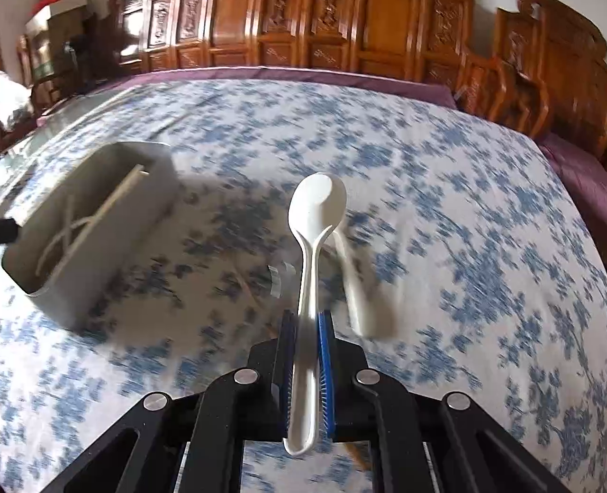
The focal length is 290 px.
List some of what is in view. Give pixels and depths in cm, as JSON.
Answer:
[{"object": "white spoon", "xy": [315, 232], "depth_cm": 14.9}]

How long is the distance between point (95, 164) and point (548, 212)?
59.3cm

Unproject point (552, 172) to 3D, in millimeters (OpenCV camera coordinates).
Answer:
(460, -139, 381)

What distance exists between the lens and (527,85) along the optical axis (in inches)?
20.85

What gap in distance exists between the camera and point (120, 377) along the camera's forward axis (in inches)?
6.50

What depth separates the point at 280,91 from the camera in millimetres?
526

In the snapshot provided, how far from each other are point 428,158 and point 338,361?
13.88 inches

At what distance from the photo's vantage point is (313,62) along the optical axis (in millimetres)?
1067

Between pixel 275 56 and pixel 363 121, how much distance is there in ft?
3.113

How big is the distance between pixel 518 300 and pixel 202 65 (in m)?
1.536

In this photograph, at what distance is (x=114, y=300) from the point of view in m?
0.208

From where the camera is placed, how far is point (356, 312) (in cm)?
20.0

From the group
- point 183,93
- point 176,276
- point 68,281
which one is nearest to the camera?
point 68,281

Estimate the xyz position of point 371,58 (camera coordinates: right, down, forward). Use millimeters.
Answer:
(276, -765, 990)

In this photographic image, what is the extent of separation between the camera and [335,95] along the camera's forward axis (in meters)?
0.514

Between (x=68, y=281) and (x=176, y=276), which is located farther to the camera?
(x=176, y=276)

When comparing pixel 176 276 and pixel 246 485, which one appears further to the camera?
pixel 176 276

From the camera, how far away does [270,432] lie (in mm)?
65
